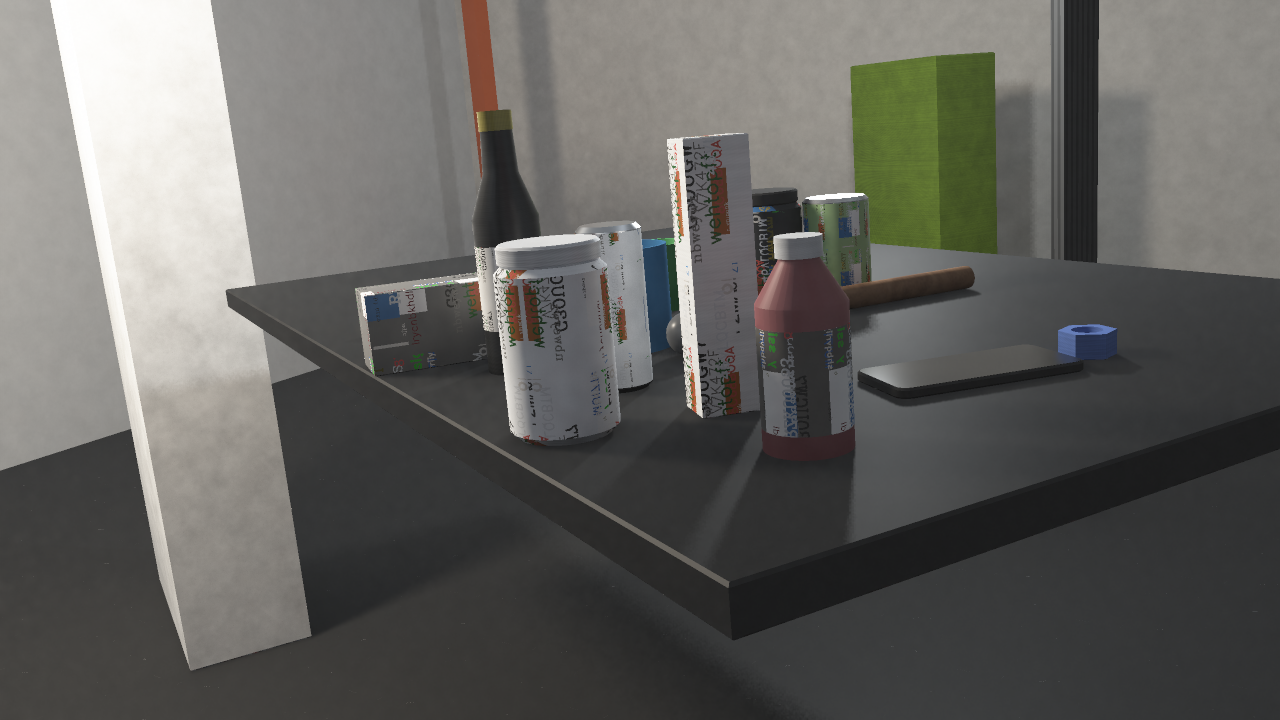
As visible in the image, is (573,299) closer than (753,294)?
Yes

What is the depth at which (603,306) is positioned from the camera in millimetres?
750

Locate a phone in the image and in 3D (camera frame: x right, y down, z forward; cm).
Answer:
[968,371], at (24.7, 0.9, 82.9)

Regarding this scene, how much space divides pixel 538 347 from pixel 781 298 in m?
0.171

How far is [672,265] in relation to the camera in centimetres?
121.7

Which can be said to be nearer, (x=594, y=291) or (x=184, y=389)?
(x=594, y=291)

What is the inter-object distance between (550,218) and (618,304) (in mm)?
4431

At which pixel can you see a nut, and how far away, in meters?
(1088, 341), 0.863 meters

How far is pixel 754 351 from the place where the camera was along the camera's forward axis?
2.594 feet

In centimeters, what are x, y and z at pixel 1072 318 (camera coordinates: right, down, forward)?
(40.2, -3.9, 102.3)

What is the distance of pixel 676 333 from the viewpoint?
985 mm

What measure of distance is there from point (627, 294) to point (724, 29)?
13.047 feet

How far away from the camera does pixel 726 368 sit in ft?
2.585

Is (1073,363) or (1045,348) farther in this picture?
(1045,348)

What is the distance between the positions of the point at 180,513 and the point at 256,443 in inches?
6.79

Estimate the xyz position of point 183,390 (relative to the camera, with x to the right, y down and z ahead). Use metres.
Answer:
(-0.784, 0.052, 1.890)

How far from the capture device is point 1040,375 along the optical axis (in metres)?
0.822

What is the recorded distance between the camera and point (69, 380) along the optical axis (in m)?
3.593

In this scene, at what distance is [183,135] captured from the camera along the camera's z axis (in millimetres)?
1831
